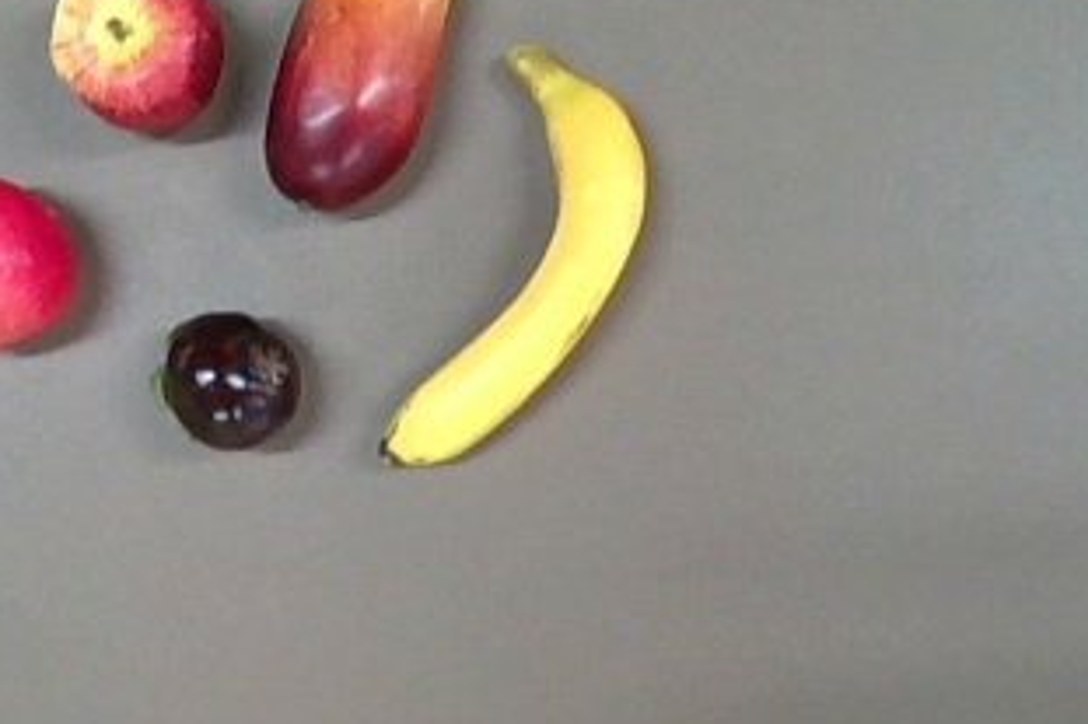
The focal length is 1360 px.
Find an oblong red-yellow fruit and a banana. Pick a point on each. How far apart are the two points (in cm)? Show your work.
Oblong red-yellow fruit: at (351, 89), depth ≈ 55.8 cm
Banana: at (498, 368), depth ≈ 58.6 cm
Gap across the image ≈ 12.8 cm
Depth gap = 58.6 − 55.8 = 2.8 cm
Total distance = √(gap across the image² + depth gap²) = √(12.8² + 2.8²) = 13.1 cm
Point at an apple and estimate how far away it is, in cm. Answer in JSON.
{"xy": [134, 26], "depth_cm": 55.5}
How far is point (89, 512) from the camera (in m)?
0.638
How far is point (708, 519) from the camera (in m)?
0.620
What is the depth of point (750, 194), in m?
0.606
